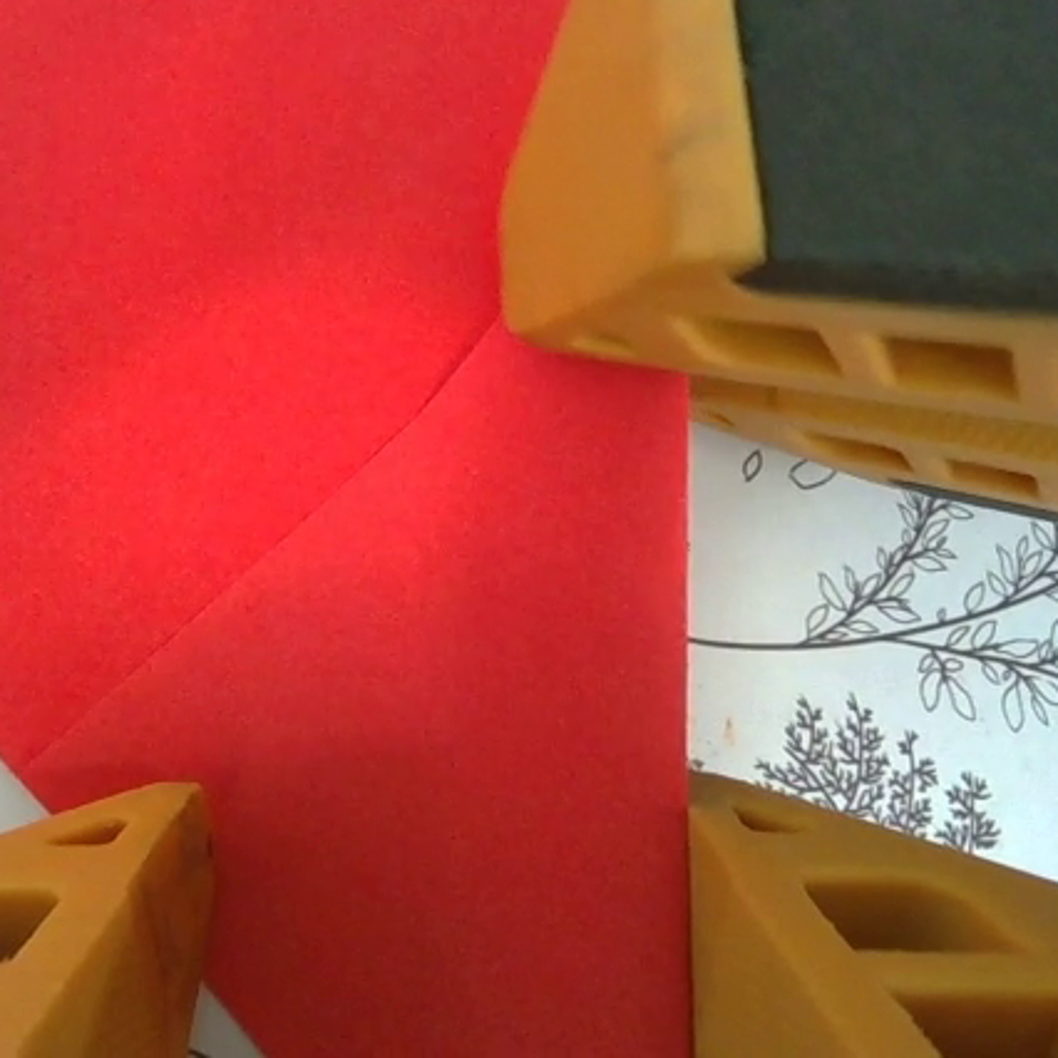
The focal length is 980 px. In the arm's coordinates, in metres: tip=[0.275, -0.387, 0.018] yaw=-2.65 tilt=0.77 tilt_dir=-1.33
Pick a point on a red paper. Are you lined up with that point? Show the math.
Red paper: at (63, 189)
Going straight down, the gripper lands at: (429, 826)
Error right in the picture ≈ -0.040 m
Error up in the picture ≈ 0.066 m
Picture right, in the arm's axes = (cos(yaw), sin(yaw)) = (cos(-2.65), sin(-2.65)) = (-0.882, -0.472)
Picture up, in the arm's axes = (-sin(yaw), cos(yaw)) = (0.472, -0.882)
Move = error right × picture right + error up × picture up = -0.040 × (-0.882, -0.472) + 0.066 × (0.472, -0.882) = (0.066, -0.039) m
New position = tip + move = (0.275, -0.387) + (0.066, -0.039) = (0.341, -0.426) m
Length of the move = √(0.066² + (-0.039)²) = 0.077 m
Lined up (within 0.02 m)? 0.077 ≥ 0.02, so no
